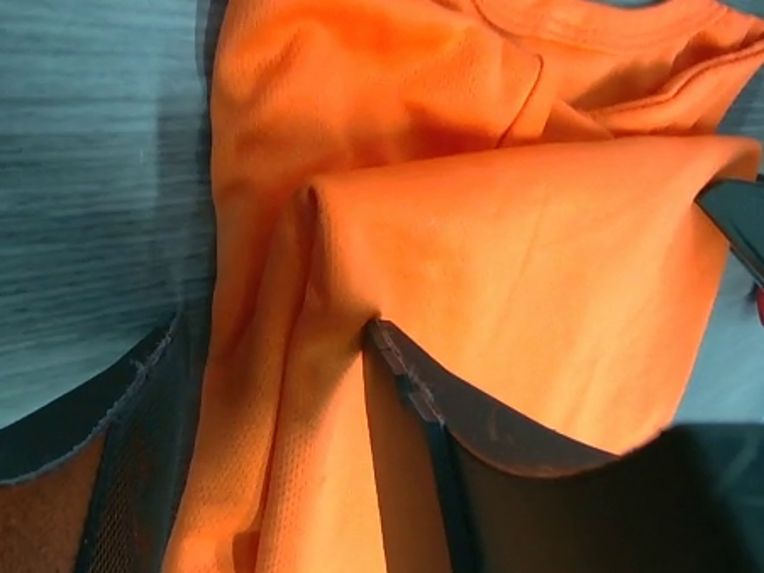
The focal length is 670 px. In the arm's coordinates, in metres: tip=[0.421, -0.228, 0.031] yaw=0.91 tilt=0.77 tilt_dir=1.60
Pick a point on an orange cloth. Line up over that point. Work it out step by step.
Orange cloth: pixel (378, 41)
Going straight down, the gripper lands at: (279, 329)
Offset right in the image: about 0.028 m
Offset up in the image: about 0.060 m
Image right, in the arm's axes = (cos(yaw), sin(yaw)) = (cos(0.91), sin(0.91)) = (0.614, 0.790)
Image up, in the arm's axes = (-sin(yaw), cos(yaw)) = (-0.790, 0.614)
Move = offset right * image right + offset up * image up = 0.028 * (0.614, 0.790) + 0.060 * (-0.790, 0.614) = (-0.030, 0.059) m
New position = tip + move = (0.421, -0.228) + (-0.030, 0.059) = (0.391, -0.169) m
Distance to move = sqrt((-0.030)^2 + 0.059^2) = 0.066 m
Lined up before the move (within 0.02 m)? 0.066 >= 0.02, so no
